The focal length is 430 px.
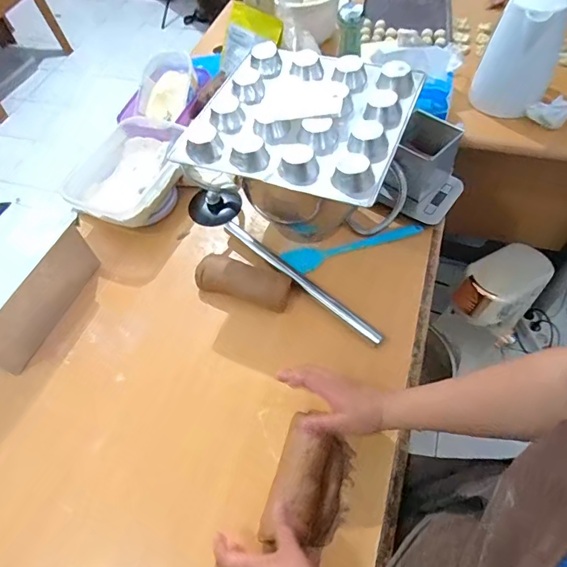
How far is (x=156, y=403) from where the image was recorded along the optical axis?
647 mm

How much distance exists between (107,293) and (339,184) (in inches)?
17.72

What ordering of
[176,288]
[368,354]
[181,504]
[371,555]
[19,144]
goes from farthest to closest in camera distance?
[19,144] → [176,288] → [368,354] → [181,504] → [371,555]

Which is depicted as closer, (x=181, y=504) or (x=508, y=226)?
(x=181, y=504)

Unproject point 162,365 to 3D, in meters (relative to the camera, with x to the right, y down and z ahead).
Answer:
(-0.191, 0.129, 0.671)

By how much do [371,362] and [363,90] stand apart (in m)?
0.42

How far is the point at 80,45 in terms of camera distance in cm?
233.7

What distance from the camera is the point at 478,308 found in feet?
3.38

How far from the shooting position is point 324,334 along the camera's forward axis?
2.186 feet

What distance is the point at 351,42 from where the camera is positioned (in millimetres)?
832

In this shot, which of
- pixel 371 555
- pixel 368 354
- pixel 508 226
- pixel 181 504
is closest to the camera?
pixel 371 555

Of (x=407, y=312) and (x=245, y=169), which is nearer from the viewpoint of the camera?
(x=245, y=169)

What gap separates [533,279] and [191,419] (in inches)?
39.07

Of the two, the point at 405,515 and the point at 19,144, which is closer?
the point at 405,515

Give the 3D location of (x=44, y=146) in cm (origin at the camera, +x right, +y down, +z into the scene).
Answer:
(-127.1, -73.1, 226.2)

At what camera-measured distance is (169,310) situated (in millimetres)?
711

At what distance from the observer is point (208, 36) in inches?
45.11

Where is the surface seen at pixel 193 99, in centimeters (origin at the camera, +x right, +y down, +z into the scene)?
(-19.1, -39.1, 90.3)

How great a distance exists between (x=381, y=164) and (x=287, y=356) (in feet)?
1.03

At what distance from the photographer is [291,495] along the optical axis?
503mm

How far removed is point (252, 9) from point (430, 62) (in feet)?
1.23

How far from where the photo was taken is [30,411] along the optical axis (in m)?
0.64

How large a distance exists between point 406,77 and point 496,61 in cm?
49.8
